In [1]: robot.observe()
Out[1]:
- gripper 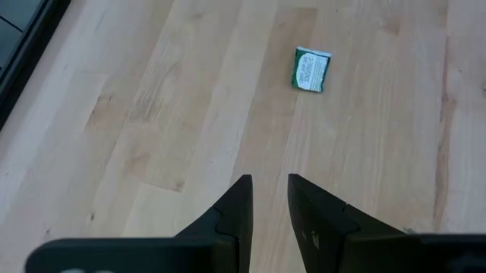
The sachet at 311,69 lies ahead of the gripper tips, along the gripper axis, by 18cm.
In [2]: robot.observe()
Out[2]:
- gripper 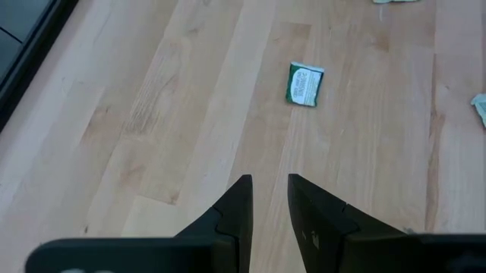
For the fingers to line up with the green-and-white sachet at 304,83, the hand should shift 6cm right.
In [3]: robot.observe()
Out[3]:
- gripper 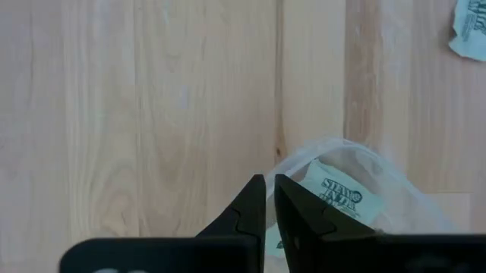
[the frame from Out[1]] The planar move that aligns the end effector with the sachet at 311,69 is 6cm right and 3cm up.
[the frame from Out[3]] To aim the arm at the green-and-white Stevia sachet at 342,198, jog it 5cm right and 4cm down.
